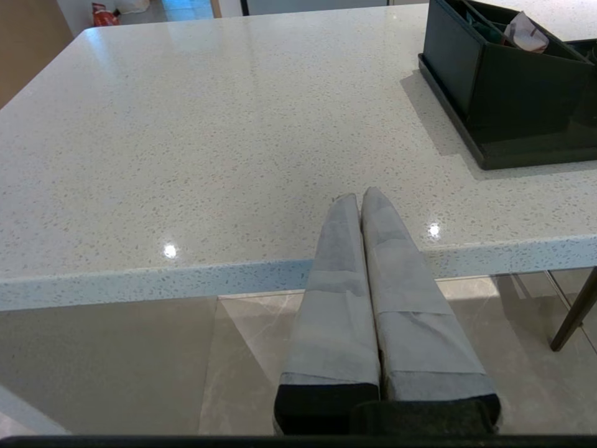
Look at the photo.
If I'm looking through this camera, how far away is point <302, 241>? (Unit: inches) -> 9.9
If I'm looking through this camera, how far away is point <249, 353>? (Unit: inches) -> 45.2
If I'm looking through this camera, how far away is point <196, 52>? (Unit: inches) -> 19.8
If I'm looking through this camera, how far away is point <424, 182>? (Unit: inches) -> 11.2
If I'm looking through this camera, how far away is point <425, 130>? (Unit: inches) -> 13.1
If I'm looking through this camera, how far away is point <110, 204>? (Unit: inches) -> 11.7
